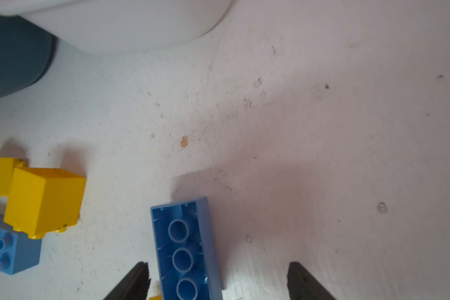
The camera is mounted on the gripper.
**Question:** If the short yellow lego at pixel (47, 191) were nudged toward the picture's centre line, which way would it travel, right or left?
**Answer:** Right

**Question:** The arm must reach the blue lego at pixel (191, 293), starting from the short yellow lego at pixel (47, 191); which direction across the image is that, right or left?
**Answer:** Right

